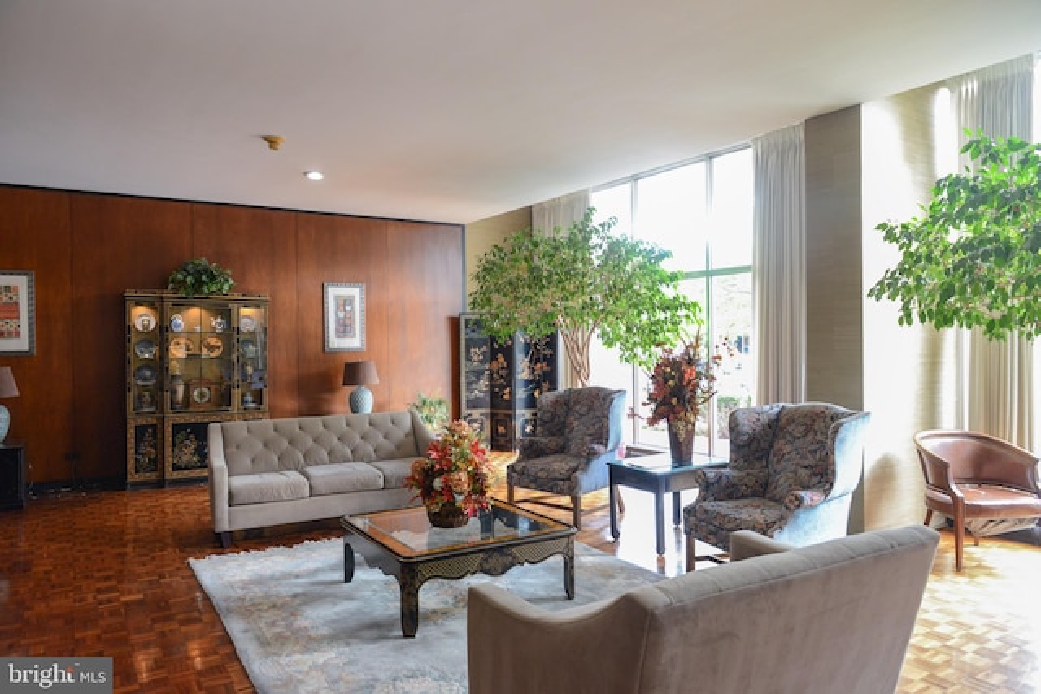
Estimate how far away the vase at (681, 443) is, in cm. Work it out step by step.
Edge pixels: (680, 420), (683, 466)
True size ≈ 31.3 cm
Size in the image = sqrt((683 - 680)^2 + (466 - 420)^2) = 46 px
Focal length ≈ 730 px
Depth = focal length * true size / size in the image = 730 * 31.3 / 46 = 496.7 cm
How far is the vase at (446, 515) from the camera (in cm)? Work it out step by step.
Edge pixels: (428, 519), (470, 515)
True size ≈ 23.2 cm
Size in the image = sqrt((470 - 428)^2 + (519 - 515)^2) = 42 px
Depth = focal length * true size / size in the image = 730 * 23.2 / 42 = 403.2 cm
